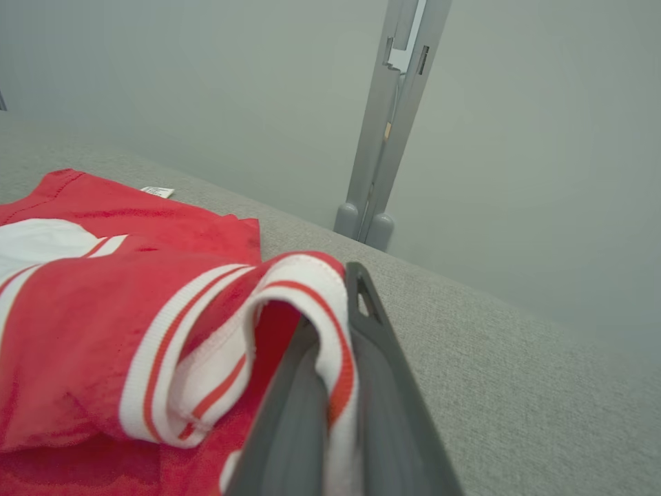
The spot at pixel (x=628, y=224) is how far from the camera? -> 0.466 meters.
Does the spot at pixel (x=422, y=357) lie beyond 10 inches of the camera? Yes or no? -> No.
